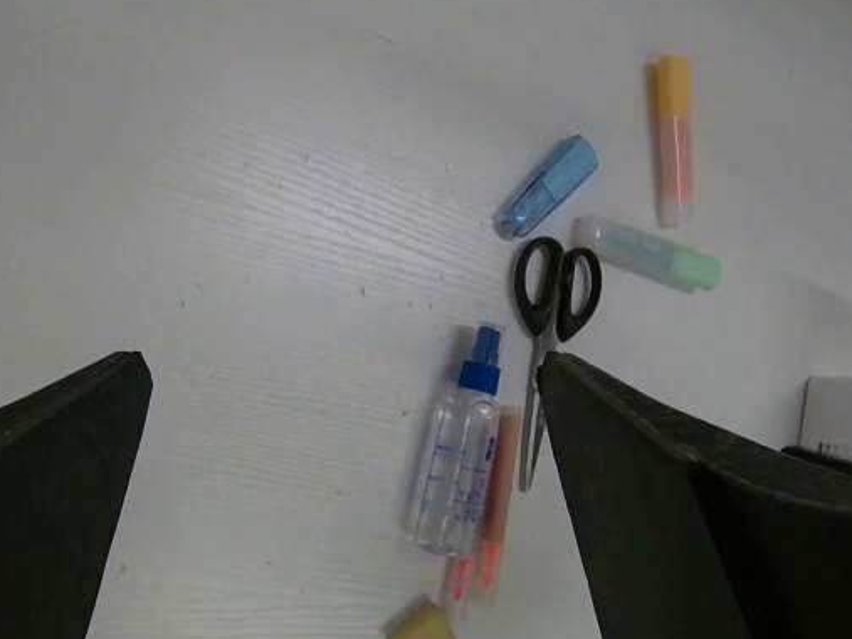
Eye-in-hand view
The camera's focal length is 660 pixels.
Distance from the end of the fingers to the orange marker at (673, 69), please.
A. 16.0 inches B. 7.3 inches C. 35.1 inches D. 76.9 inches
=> A. 16.0 inches
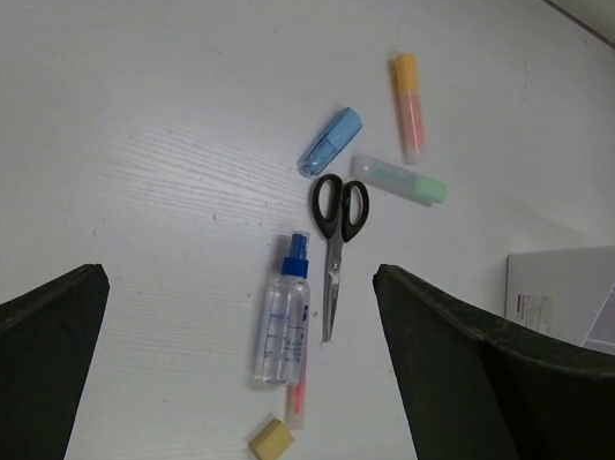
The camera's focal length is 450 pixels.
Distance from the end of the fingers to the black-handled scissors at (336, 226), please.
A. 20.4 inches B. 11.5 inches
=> B. 11.5 inches
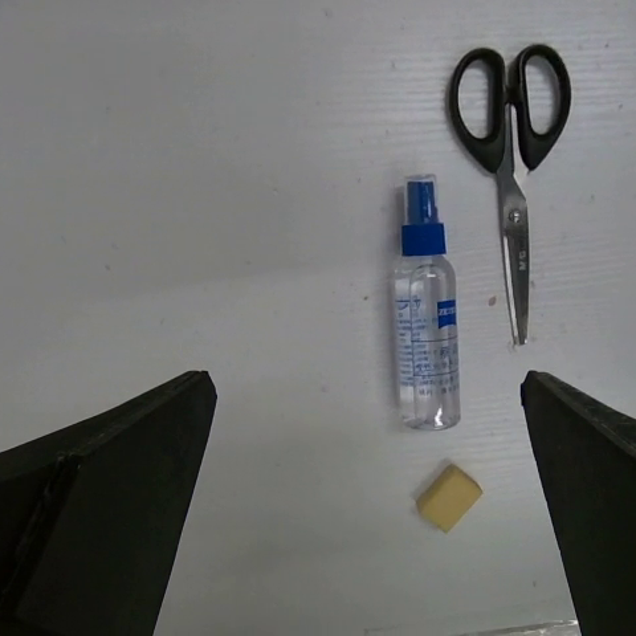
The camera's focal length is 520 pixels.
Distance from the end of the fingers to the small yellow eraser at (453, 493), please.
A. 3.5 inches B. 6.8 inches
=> B. 6.8 inches
